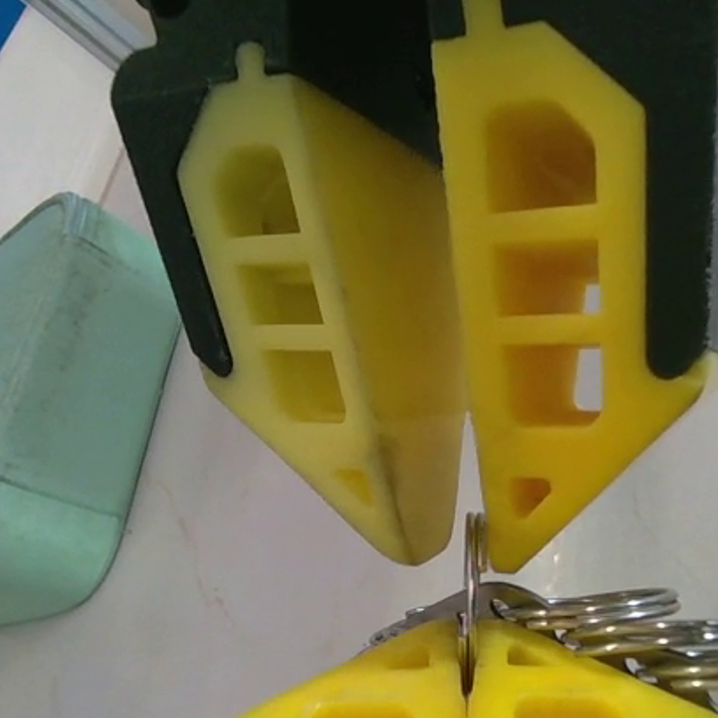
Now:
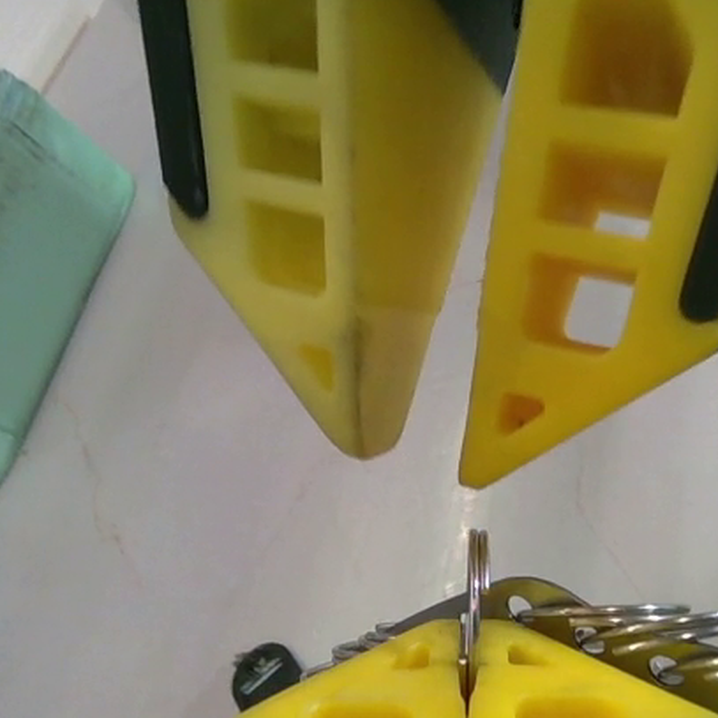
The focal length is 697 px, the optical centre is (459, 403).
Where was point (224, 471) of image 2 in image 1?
[307, 526]
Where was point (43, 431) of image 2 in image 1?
[142, 510]
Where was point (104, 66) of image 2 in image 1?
hidden
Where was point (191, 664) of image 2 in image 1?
hidden
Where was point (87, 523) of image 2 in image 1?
[192, 589]
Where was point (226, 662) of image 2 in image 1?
hidden
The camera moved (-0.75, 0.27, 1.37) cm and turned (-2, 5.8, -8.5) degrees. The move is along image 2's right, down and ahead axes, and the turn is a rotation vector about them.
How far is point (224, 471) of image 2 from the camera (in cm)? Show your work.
Match in image 1: (307, 526)
Lens distortion: small
With the camera's turn undone = (307, 526) rotated by (2, -5.8, 8.5) degrees = (217, 475)
Parallax in x = 217 - 224 = -7 px, too small to triangulate
Depth by eye ≈ 28.4 cm
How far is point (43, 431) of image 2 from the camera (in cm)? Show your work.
Match in image 1: (142, 510)
Lens distortion: small
With the camera's turn undone = (142, 510) rotated by (2, -5.8, 8.5) degrees = (43, 435)
Parallax in y = 435 - 431 = 4 px, too small to triangulate
Depth by eye ≈ 36.1 cm
